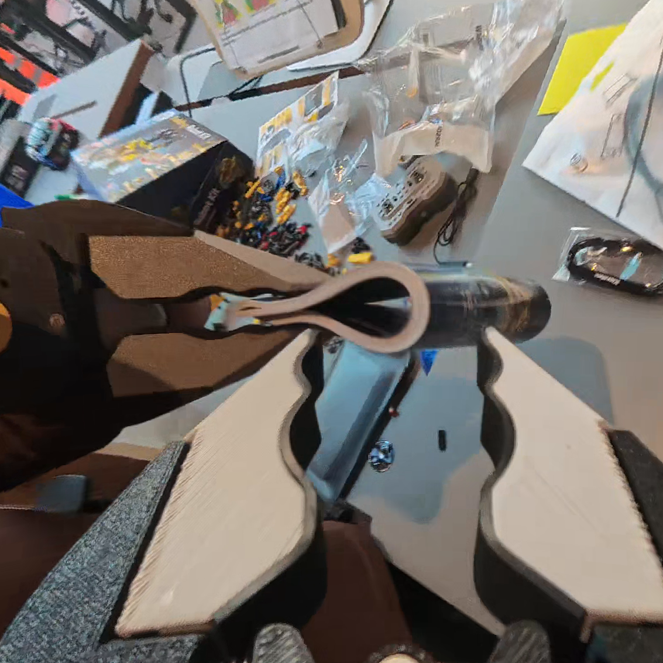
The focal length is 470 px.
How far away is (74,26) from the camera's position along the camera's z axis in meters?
5.27

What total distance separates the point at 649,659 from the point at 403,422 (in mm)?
458

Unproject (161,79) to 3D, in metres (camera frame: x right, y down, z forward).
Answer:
(-0.420, -0.646, 1.405)

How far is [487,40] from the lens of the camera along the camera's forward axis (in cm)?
55.7

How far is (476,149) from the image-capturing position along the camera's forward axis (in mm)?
529

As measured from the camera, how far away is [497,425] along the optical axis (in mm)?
97

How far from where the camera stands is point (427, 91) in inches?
21.29

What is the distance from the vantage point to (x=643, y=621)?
5.2cm

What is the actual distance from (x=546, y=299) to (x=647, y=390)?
124 mm

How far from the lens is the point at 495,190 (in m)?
0.52

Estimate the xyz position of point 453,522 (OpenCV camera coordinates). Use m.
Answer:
(0.096, 0.148, 0.337)

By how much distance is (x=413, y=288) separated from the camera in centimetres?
14.6

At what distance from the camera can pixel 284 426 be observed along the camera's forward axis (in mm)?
96

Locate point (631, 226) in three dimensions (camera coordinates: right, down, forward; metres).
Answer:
(0.214, -0.074, 0.313)
